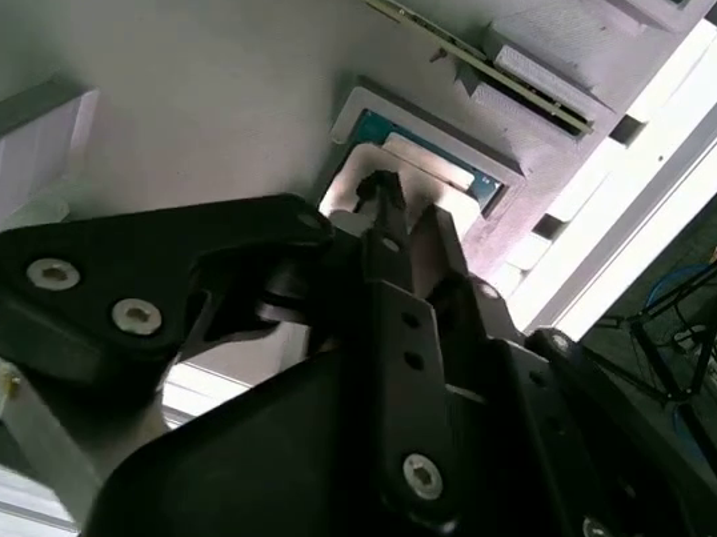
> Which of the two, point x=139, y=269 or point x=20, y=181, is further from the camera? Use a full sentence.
Between point x=139, y=269 and point x=20, y=181, the more distant from the lens is point x=20, y=181.
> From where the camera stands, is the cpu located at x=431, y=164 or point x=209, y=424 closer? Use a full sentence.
From the camera's viewpoint, the closer of the cpu located at x=431, y=164 and point x=209, y=424 is point x=209, y=424.
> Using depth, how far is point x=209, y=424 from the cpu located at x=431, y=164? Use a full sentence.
The actual distance between point x=209, y=424 and the cpu located at x=431, y=164 is close to 0.10 metres.
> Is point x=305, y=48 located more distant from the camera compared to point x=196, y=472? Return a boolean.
true
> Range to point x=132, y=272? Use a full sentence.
The image puts point x=132, y=272 at a depth of 0.08 metres.
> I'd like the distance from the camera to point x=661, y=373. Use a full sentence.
From the lens, point x=661, y=373 is about 0.95 metres away.
